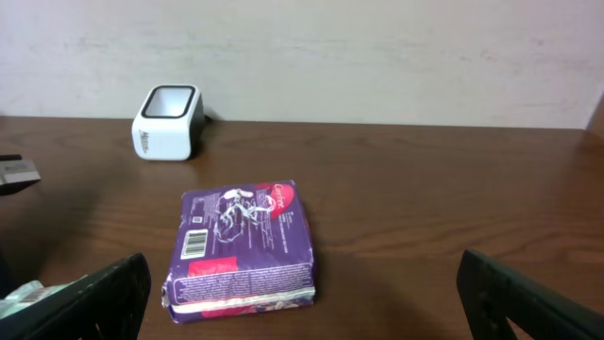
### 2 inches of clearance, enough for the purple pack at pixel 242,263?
no

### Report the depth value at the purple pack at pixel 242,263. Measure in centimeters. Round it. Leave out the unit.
23

